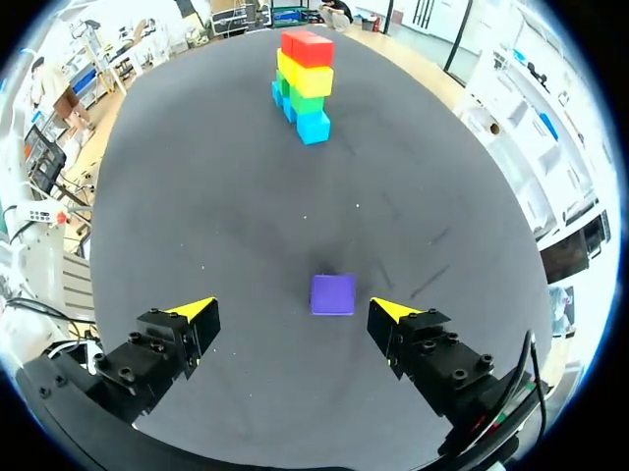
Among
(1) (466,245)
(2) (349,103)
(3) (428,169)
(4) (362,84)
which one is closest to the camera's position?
(1) (466,245)

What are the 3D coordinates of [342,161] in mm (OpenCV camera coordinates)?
(47, -76, 224)

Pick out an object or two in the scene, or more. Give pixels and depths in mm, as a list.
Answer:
- purple cube (334,293): 142 mm

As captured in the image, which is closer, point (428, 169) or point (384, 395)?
point (384, 395)

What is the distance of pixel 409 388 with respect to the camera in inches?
5.31

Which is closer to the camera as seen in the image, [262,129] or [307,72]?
[307,72]

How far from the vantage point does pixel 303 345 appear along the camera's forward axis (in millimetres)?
156

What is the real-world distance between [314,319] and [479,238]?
0.734 ft

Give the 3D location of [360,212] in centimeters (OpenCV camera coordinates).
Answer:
(5.9, -1.6, 20.1)

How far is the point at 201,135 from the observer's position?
0.796 feet

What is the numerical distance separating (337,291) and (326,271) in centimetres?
3.7

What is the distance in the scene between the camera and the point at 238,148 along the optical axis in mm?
231

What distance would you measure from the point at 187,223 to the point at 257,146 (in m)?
0.120

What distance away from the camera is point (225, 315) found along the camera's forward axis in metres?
0.164

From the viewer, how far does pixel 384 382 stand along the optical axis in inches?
5.51

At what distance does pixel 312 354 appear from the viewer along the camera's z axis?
0.153 metres

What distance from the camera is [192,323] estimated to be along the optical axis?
70mm

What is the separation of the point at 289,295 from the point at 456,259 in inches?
7.25
